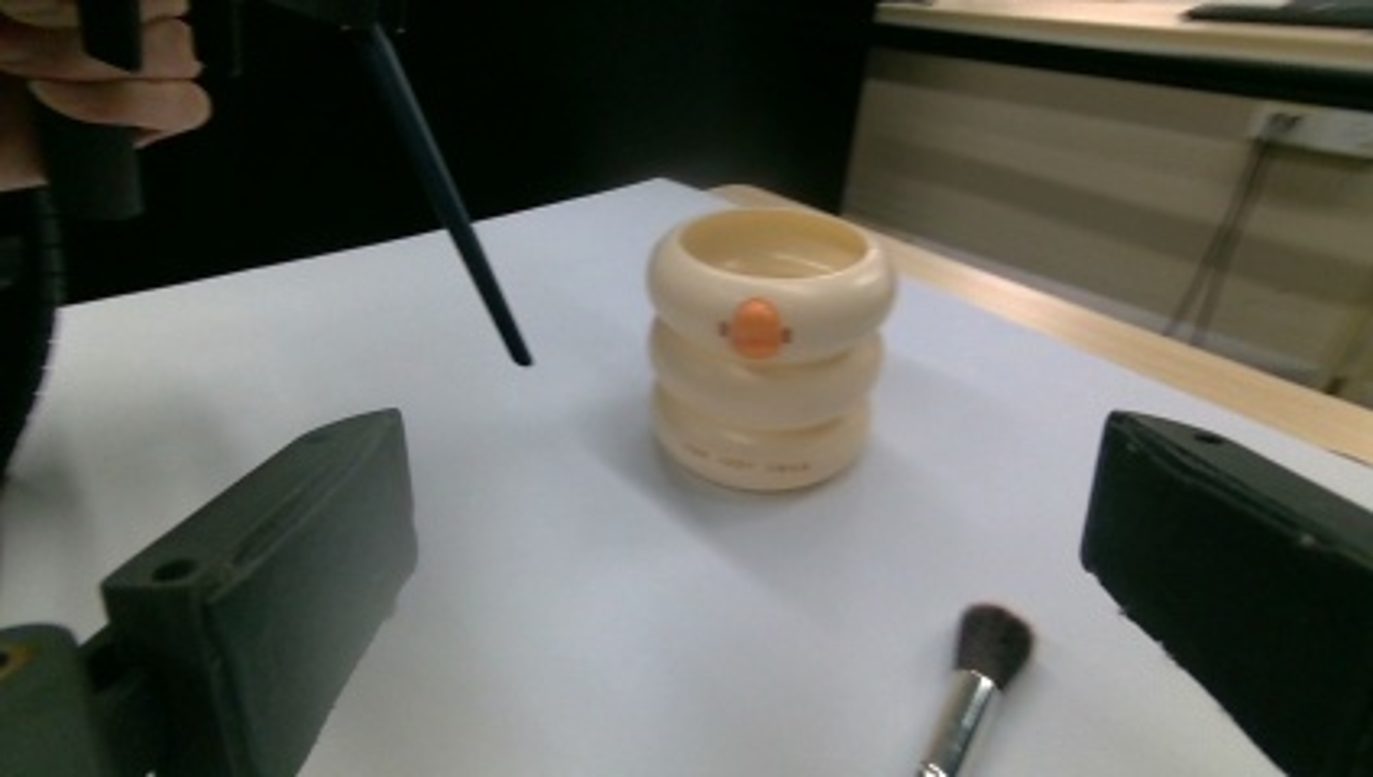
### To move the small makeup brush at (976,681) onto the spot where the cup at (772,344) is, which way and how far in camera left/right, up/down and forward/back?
5.9 centimeters left, 10.6 centimeters up, 3.7 centimeters forward

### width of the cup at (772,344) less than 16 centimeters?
Yes

